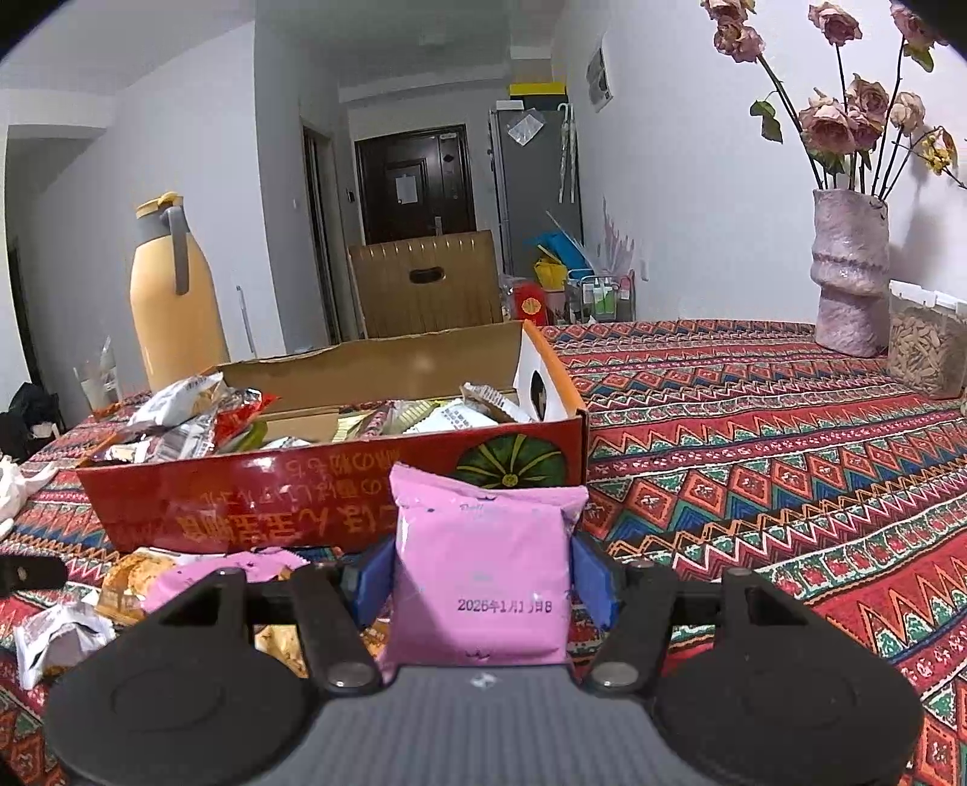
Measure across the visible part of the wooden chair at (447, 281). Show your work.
Real size ≈ 38.0 cm
Opposite edges: (356, 293), (497, 275)
Size in the image = sqrt((497 - 356)^2 + (293 - 275)^2) = 142 px
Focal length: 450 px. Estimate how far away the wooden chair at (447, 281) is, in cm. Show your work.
Depth = focal length * real size / size in the image = 450 * 38.0 / 142 = 120.4 cm
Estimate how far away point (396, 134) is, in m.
3.909
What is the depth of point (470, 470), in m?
0.211
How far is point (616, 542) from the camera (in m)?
0.225
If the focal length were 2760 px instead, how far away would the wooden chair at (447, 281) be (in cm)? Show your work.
Depth = focal length * real size / size in the image = 2760 * 38.0 / 142 = 738.6 cm
